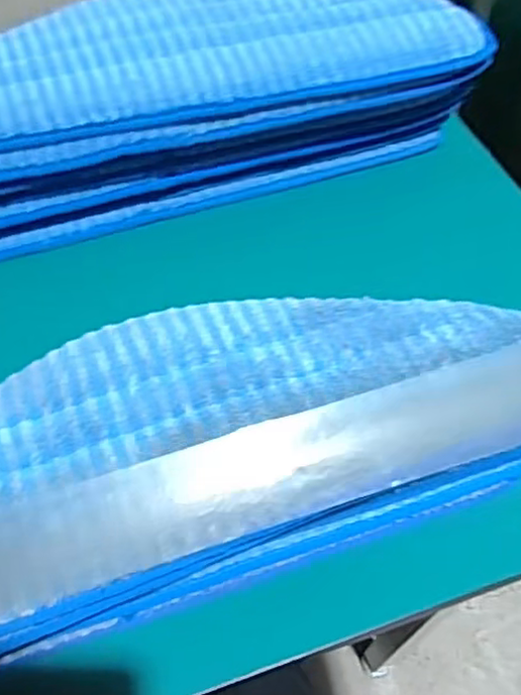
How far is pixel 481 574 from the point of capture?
450 millimetres

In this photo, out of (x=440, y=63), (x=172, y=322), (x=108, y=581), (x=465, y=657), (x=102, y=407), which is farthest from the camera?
(x=465, y=657)

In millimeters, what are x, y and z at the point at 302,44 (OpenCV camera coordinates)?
(29, -230, 605)

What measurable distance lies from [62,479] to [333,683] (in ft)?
2.795

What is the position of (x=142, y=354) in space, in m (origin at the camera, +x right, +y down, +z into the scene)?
(-0.074, 0.007, 0.416)

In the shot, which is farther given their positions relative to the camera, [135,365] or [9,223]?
[9,223]

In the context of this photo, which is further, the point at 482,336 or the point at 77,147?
the point at 77,147

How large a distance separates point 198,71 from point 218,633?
1.413ft

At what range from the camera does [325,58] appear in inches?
23.55

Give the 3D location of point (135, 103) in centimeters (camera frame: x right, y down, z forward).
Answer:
(-9.8, -17.8, 55.6)

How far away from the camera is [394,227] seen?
2.463ft

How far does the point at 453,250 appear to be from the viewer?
72.8 cm

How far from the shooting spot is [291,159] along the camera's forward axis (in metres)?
0.648

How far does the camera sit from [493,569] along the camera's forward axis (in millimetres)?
449

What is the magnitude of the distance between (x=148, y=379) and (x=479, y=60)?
41.1 cm

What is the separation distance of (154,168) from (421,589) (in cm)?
39.6

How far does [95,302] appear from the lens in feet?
2.372

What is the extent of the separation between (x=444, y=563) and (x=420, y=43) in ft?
1.346

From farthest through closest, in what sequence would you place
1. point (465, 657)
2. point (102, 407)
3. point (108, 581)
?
1. point (465, 657)
2. point (102, 407)
3. point (108, 581)

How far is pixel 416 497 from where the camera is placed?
43.4 centimetres

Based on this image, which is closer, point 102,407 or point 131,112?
point 102,407

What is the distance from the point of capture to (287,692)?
0.576 meters

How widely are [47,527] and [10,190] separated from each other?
318 millimetres
